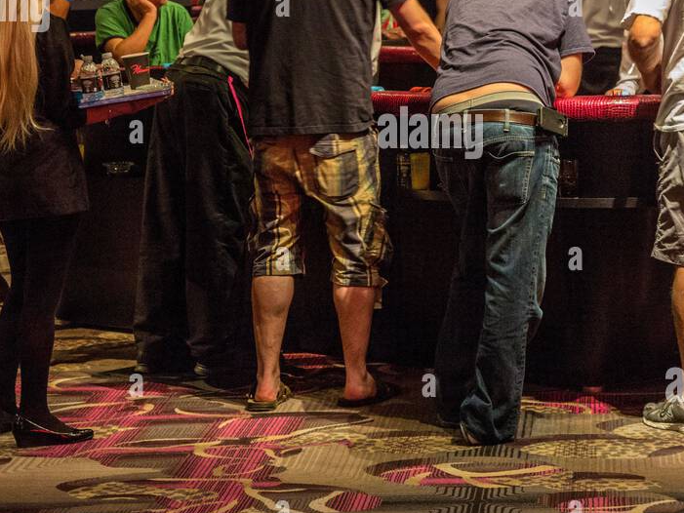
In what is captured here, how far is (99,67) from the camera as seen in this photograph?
445cm

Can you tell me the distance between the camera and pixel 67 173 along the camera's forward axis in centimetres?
423

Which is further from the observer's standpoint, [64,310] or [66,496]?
[64,310]

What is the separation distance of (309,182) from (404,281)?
780mm

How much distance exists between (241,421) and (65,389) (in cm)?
78

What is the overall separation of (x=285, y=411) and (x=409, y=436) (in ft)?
1.67

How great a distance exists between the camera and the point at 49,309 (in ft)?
14.2

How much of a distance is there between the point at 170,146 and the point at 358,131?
0.88 meters

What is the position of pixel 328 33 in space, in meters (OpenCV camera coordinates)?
(-0.04, -0.68, 4.47)

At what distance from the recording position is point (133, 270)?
5896 millimetres

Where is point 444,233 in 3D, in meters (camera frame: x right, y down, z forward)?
(0.36, -0.08, 5.08)

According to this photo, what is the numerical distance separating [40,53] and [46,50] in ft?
0.06

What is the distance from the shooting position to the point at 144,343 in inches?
207

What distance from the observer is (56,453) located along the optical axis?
434 centimetres

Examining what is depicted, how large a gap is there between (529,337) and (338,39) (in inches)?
42.4

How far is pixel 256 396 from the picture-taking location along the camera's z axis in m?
4.77

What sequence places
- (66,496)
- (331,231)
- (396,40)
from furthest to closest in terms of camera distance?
1. (396,40)
2. (331,231)
3. (66,496)

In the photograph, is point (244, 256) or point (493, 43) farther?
point (244, 256)

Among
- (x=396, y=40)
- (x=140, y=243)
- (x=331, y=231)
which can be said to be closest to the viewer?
(x=331, y=231)

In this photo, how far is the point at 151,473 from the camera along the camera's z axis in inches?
161

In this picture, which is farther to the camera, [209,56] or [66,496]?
[209,56]

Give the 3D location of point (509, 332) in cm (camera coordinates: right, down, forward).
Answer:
(48, 22, 420)

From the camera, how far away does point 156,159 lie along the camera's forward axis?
5147 millimetres
